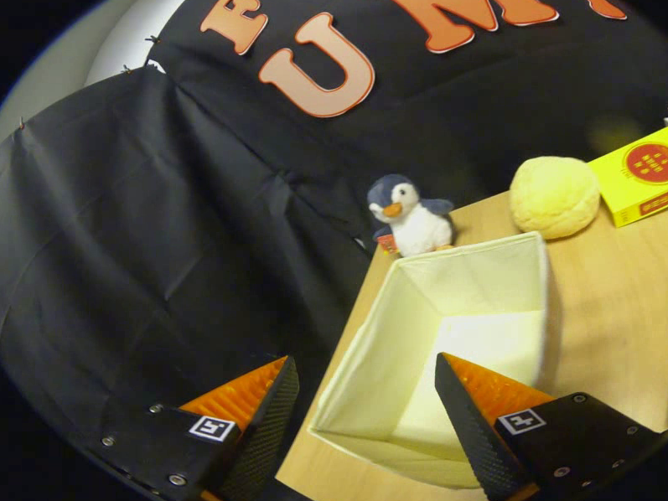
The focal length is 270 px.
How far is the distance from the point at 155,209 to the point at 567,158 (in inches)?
39.40

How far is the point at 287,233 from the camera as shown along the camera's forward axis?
2.999 ft

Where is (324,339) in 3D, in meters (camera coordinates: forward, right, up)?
(0.940, -0.039, -0.366)

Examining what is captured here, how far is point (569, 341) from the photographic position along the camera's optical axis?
0.728 feet

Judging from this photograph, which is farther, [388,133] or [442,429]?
[388,133]

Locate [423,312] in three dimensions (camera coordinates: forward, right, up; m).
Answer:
(0.374, 0.128, -0.103)

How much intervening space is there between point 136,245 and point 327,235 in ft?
2.10

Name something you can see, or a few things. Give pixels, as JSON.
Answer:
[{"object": "table", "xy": [617, 312]}]

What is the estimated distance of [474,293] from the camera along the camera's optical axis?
32.6cm

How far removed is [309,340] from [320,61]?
3.178ft

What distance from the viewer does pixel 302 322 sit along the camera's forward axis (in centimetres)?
90.2

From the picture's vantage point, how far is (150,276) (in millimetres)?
641

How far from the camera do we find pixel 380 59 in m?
0.48

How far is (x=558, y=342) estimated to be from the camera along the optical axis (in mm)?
232

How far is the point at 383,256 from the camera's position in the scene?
0.71 m

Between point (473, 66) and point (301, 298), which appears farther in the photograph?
point (301, 298)

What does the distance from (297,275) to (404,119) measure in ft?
2.13

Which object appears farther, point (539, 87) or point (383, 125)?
point (383, 125)
